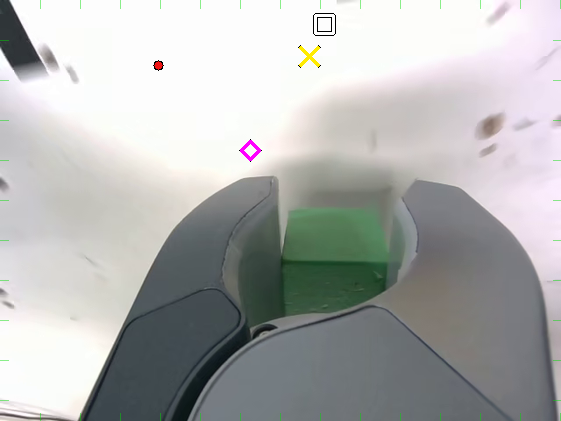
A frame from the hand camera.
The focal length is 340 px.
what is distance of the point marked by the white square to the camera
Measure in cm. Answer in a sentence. The distance from the camera to the point marked by the white square is 17.3 cm.
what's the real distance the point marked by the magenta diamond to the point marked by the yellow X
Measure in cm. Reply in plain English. Straight-line distance, the point marked by the magenta diamond to the point marked by the yellow X: 6.4 cm.
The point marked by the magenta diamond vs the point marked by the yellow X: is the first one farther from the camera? Yes
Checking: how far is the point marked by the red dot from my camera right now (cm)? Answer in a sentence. The depth of the point marked by the red dot is 19.0 cm.
